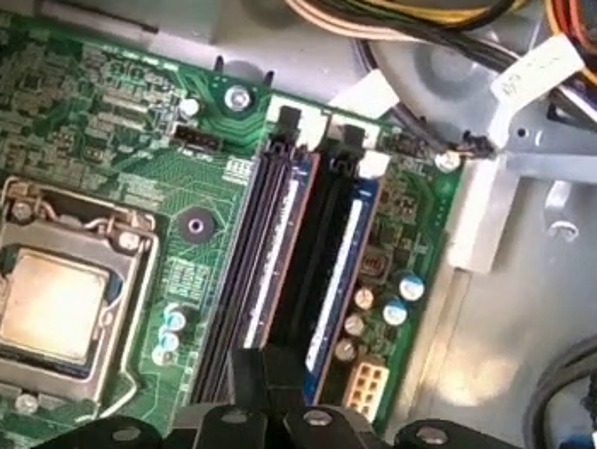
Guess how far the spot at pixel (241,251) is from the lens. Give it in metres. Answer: 0.219 m
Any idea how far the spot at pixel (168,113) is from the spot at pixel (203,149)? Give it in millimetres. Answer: 17 mm
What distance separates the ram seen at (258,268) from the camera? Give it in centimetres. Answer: 21.9 cm
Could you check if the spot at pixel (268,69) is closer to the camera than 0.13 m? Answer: No
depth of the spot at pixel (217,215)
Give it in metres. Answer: 0.221 m
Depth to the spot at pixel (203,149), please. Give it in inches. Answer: 8.4 in
